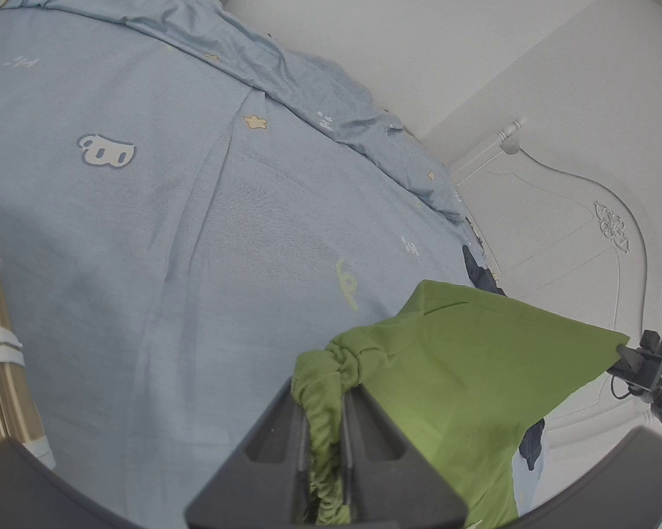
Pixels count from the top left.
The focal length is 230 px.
Between the surface at (409, 207) and the surface at (314, 220), the one that lies farther from the camera is the surface at (409, 207).
Checking the surface at (395, 204) against the surface at (176, 411), the one with less depth is the surface at (176, 411).
Seen from the camera, the surface at (422, 249) lies at a depth of 41 centimetres.
The extra depth of the surface at (235, 108) over the surface at (342, 312) is 4 centimetres.
Measured point to point, the surface at (422, 249) and the surface at (176, 411) are 42 centimetres apart.
The distance separating the surface at (235, 108) and the surface at (314, 220) is roughly 19 centimetres.
